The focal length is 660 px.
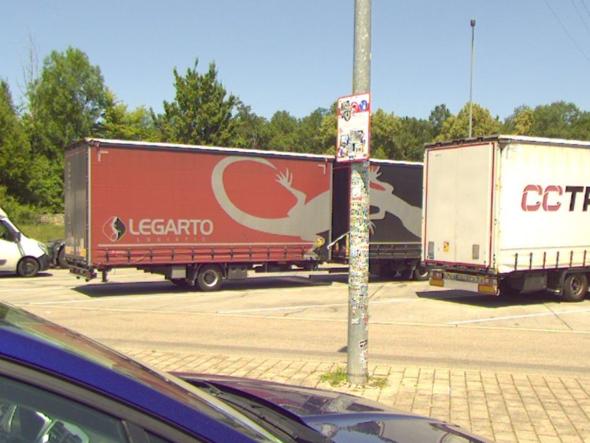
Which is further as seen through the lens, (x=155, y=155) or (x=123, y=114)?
(x=123, y=114)

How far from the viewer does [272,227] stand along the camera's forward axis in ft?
66.1

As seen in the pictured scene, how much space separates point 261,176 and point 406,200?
5.77m

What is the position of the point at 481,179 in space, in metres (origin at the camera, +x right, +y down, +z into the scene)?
(4.49, -0.97, 16.26)

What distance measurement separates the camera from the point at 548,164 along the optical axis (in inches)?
671

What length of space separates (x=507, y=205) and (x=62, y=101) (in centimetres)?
3190

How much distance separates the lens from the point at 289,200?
20.5 meters

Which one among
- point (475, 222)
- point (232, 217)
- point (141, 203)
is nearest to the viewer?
point (475, 222)

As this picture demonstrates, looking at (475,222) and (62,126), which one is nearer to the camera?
(475,222)

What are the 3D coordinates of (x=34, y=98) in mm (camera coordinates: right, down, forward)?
(-16139, -7259, 40831)

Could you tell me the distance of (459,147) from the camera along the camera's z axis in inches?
664

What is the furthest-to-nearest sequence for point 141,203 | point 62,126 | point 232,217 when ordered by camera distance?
point 62,126 > point 232,217 > point 141,203

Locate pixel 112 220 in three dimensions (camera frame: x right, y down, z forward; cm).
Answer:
(-489, -3, 1750)

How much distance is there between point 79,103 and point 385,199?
1000 inches

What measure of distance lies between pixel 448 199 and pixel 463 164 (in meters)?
0.96

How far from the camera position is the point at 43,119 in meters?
40.7

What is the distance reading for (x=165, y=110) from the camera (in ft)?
154

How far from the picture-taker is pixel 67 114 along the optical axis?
4103 cm

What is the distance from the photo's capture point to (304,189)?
20815 millimetres

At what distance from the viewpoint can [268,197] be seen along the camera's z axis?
65.9 feet

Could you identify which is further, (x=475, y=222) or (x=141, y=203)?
(x=141, y=203)

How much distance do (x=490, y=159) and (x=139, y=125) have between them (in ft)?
107

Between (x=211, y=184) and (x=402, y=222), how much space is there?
7269mm
